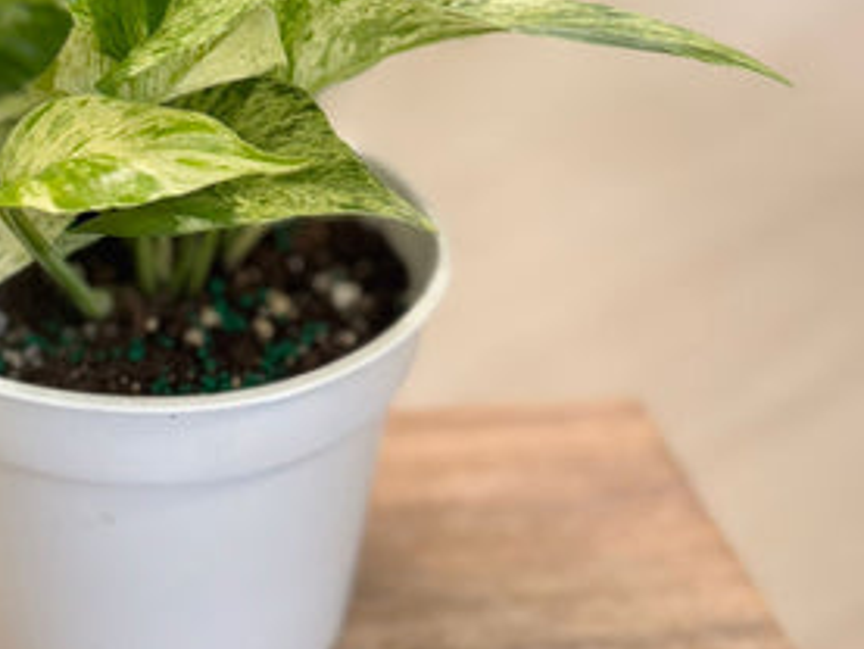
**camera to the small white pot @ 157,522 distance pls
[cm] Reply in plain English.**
Its depth is about 65.5 cm.

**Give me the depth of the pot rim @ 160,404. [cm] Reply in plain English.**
62.7 cm from the camera.

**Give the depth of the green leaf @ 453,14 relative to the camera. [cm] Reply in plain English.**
Estimated at 61.0 cm.

